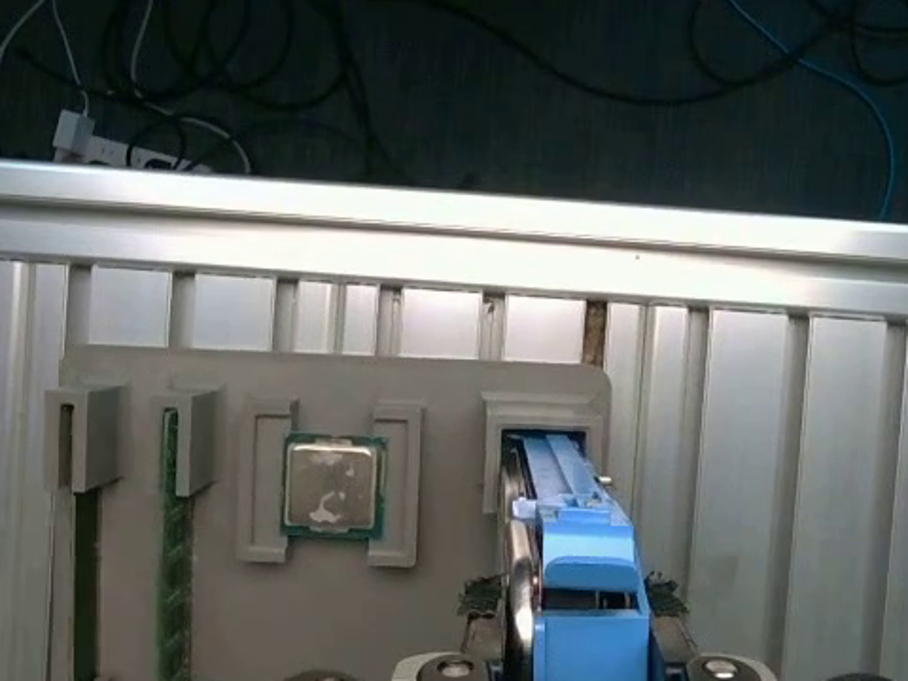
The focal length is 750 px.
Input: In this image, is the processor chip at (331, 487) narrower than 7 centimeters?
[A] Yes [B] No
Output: [A]
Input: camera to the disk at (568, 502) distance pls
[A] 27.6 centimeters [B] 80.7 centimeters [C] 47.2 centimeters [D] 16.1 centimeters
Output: [D]
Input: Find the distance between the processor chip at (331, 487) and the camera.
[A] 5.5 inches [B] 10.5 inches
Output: [B]
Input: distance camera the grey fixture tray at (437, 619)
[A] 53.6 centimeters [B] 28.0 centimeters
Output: [B]
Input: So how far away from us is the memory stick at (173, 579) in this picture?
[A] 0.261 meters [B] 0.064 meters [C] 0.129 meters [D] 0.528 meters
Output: [A]
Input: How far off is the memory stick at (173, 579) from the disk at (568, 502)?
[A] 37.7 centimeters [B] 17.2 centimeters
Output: [B]
